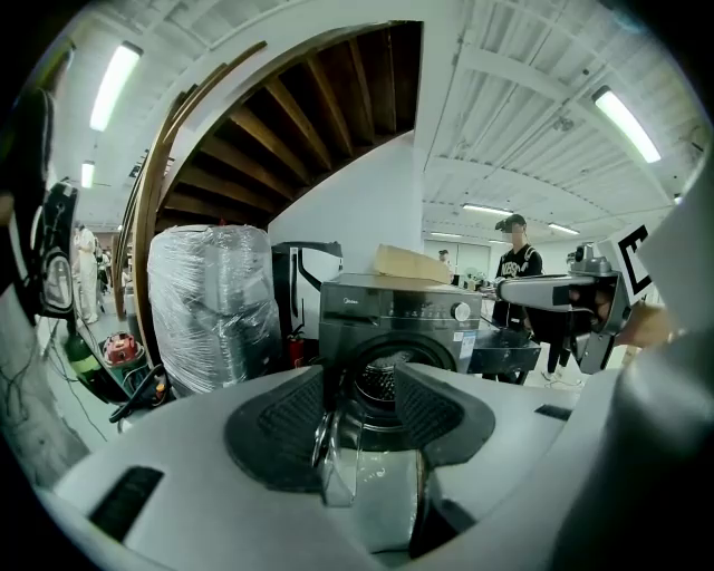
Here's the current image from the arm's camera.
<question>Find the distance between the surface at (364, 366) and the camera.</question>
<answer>From the viewpoint of this photo, the surface at (364, 366) is 58.4 centimetres away.</answer>
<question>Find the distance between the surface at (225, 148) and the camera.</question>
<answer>From the viewpoint of this photo, the surface at (225, 148) is 77.1 centimetres away.</answer>
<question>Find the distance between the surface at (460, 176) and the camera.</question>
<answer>From the viewpoint of this photo, the surface at (460, 176) is 235.6 centimetres away.</answer>
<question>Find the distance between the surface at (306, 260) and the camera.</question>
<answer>From the viewpoint of this photo, the surface at (306, 260) is 130.6 centimetres away.</answer>
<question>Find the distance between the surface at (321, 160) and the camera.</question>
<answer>From the viewpoint of this photo, the surface at (321, 160) is 139.1 centimetres away.</answer>
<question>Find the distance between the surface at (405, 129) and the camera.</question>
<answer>From the viewpoint of this photo, the surface at (405, 129) is 141.4 centimetres away.</answer>
